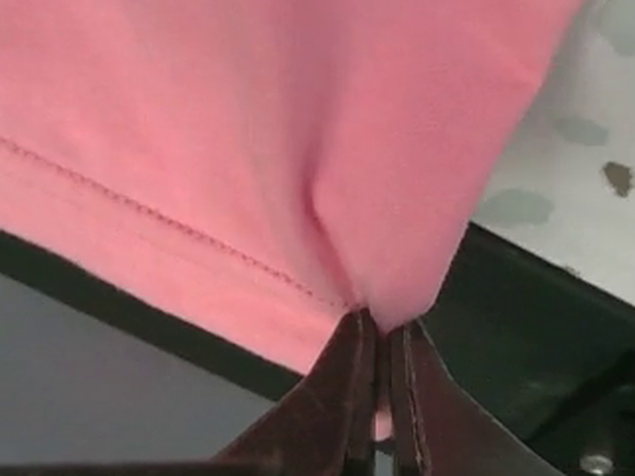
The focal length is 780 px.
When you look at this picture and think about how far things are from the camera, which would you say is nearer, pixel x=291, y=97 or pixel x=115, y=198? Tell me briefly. pixel x=291, y=97
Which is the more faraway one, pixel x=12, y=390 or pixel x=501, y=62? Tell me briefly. Pixel x=12, y=390 lies farther out.
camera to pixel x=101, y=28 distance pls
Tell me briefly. Roughly 13.5 cm from the viewpoint.
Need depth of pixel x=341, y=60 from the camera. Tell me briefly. The depth is 12.3 cm.
